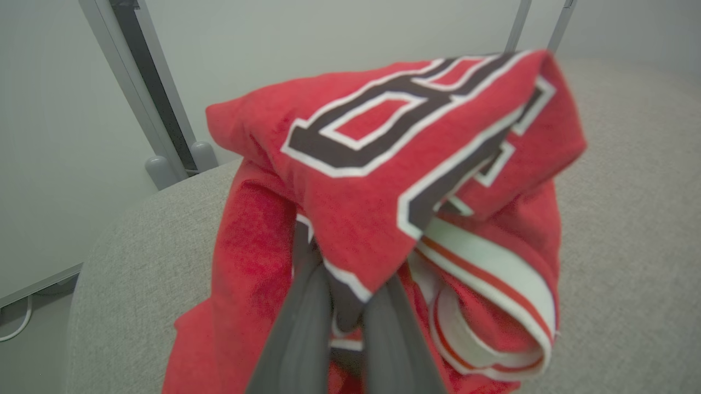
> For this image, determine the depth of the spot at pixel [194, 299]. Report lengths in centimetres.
15.8
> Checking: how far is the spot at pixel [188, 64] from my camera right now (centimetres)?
43.5
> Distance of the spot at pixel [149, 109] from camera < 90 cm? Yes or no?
yes
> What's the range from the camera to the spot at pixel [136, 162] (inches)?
18.4
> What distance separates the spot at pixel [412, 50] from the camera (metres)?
0.686
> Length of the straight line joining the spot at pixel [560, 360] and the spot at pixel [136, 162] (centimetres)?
60.6
